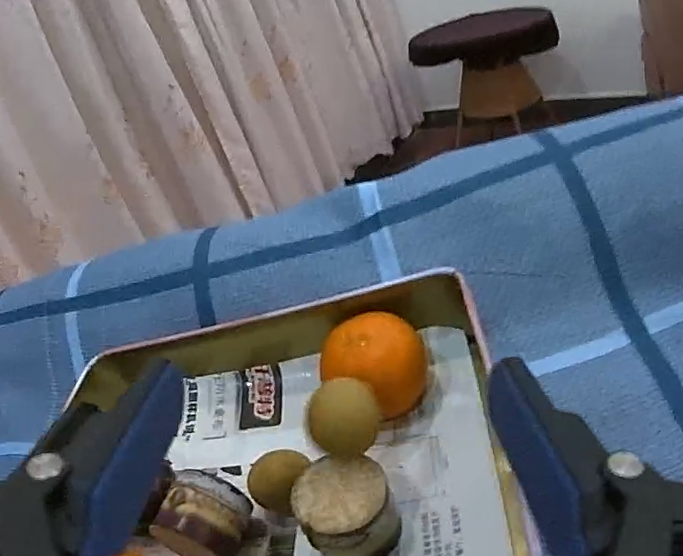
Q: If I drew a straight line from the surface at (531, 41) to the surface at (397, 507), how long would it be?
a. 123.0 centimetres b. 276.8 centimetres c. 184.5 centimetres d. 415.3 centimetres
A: c. 184.5 centimetres
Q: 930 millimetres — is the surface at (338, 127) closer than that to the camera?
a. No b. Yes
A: a. No
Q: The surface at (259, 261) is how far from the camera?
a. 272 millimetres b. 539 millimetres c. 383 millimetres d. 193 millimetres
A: a. 272 millimetres
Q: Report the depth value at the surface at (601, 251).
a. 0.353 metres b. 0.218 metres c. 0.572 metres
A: b. 0.218 metres
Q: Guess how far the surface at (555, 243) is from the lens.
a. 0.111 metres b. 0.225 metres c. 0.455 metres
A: b. 0.225 metres
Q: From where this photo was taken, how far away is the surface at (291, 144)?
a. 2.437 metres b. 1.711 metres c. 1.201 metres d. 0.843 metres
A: b. 1.711 metres
